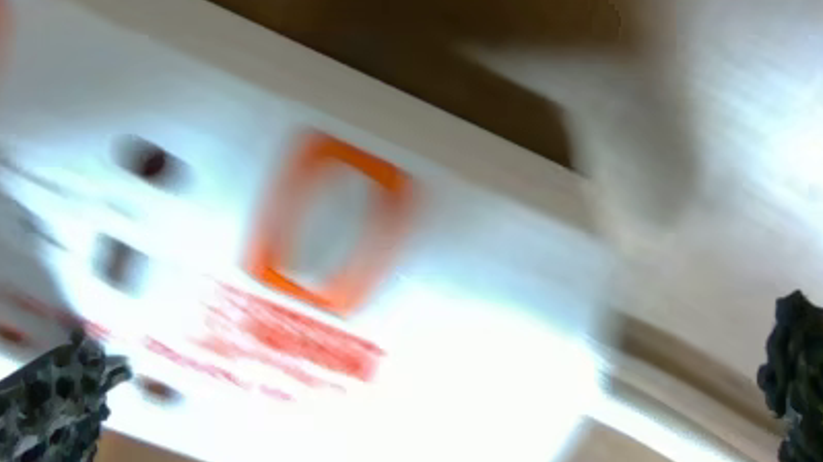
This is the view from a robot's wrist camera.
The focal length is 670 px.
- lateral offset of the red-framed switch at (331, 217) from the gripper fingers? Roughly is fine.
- left by 1 cm
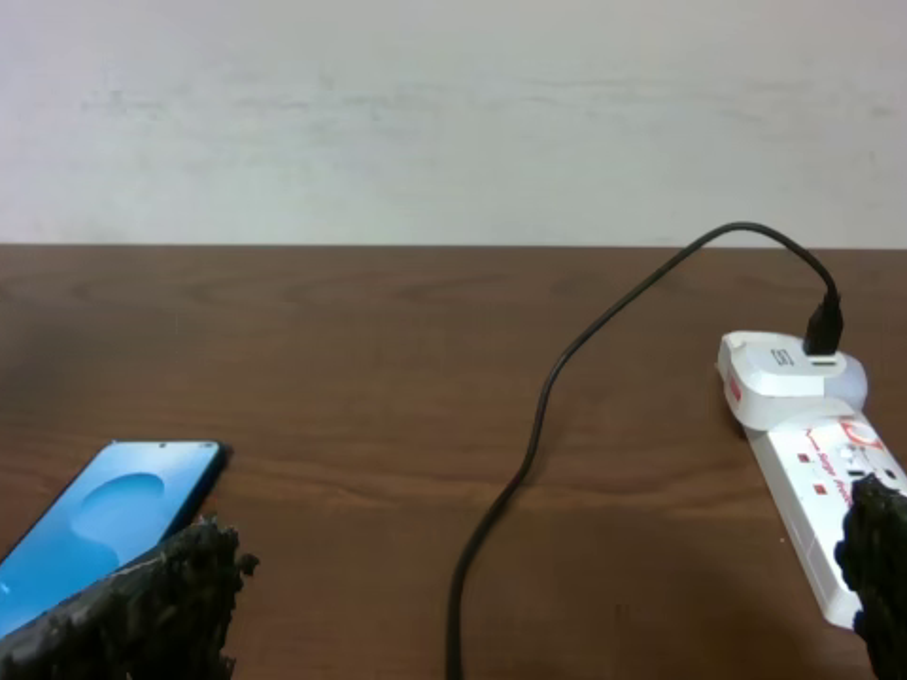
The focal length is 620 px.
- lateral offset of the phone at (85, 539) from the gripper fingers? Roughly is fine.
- left by 21 cm
